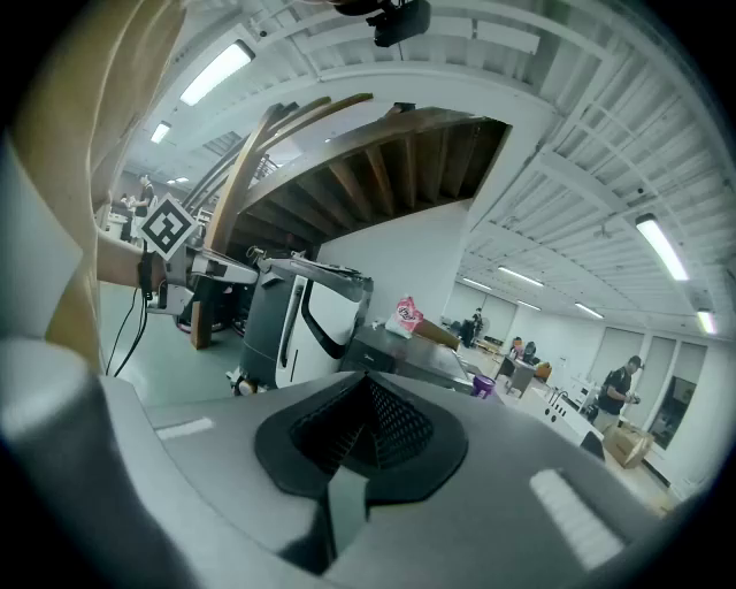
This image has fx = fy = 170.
Prompt: Does point (507, 375) lie farther from the camera than the machine @ (403, 352)? Yes or no?
Response: Yes

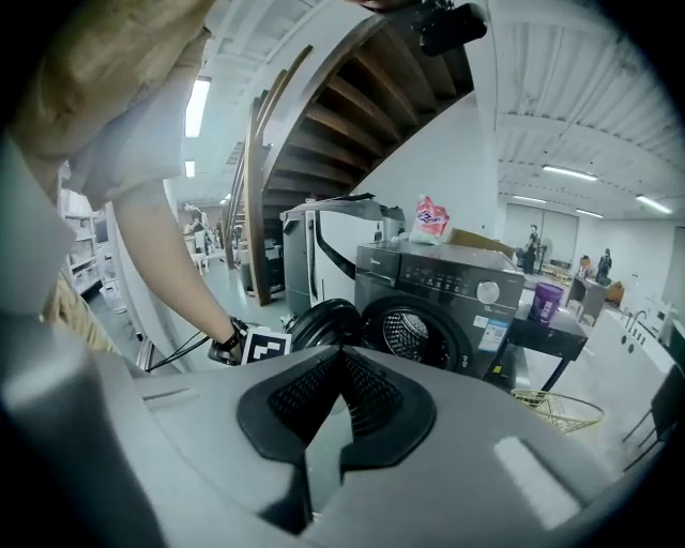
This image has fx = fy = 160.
Prompt: Does the machine @ (451, 288) lie farther from the camera than point (324, 234)? Yes or no?
Response: No

